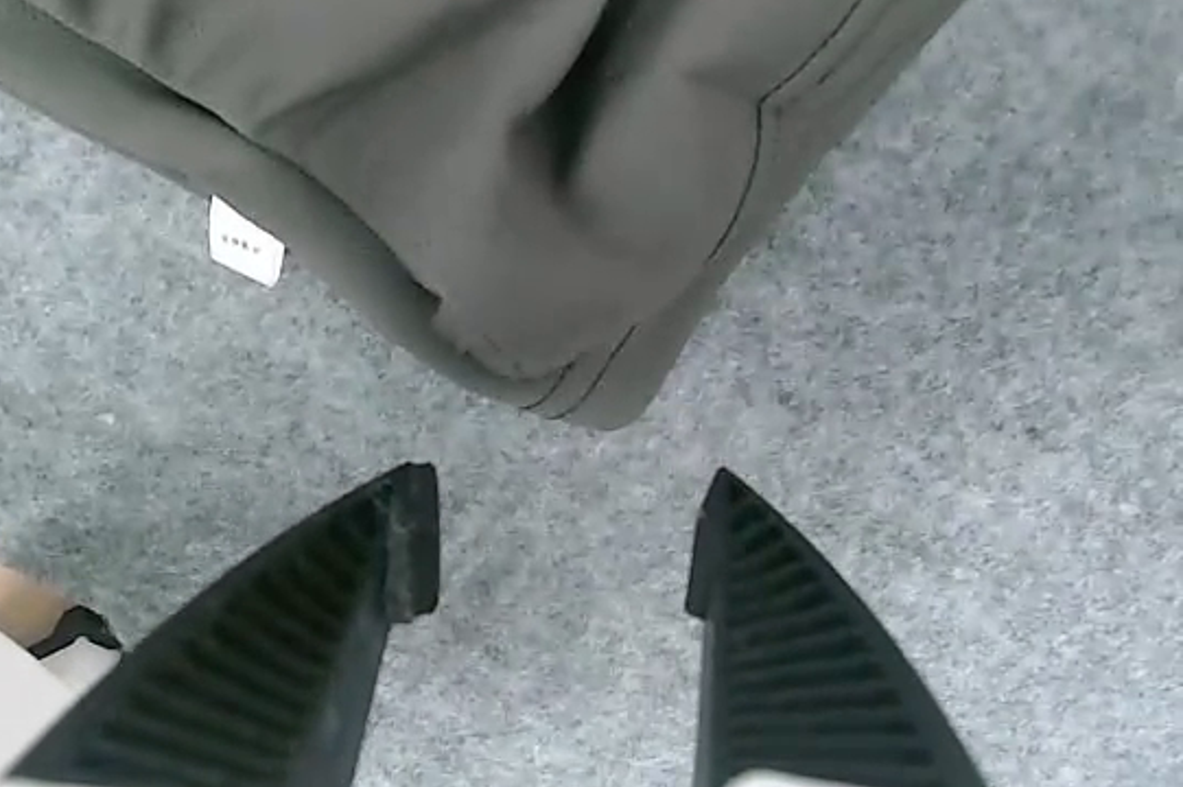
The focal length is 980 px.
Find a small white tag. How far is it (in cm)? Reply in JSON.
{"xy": [243, 243], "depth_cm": 18.9}
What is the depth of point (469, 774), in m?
0.243
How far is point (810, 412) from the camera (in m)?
0.209
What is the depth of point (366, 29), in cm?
17.4
